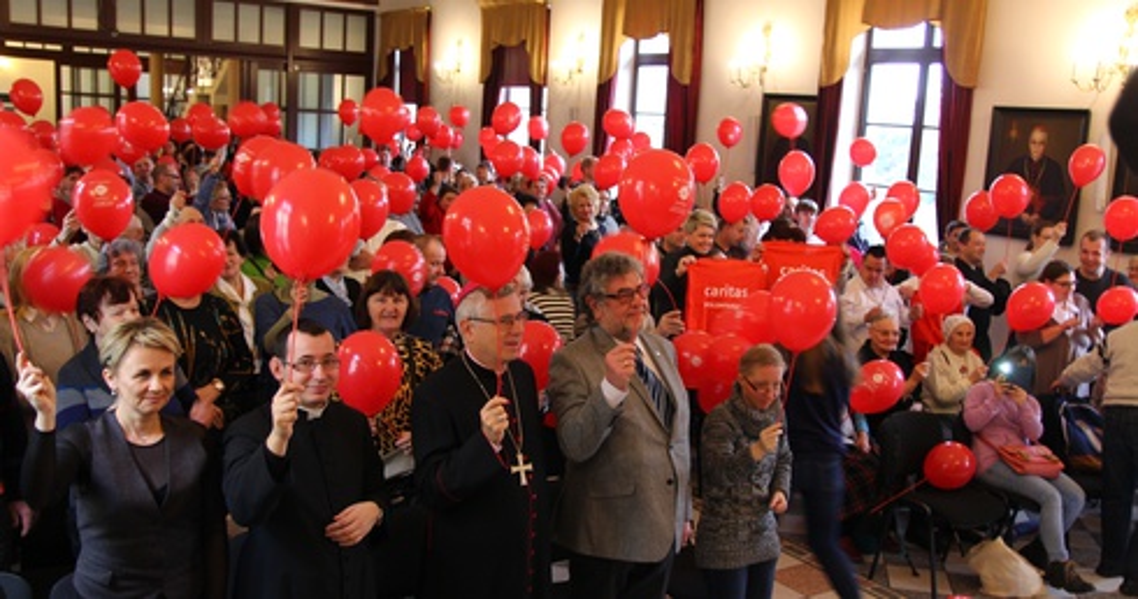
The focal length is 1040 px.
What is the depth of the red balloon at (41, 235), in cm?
516.4
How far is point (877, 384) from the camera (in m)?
4.816
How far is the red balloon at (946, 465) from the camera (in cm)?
484.8
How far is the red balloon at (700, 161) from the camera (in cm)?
831.2
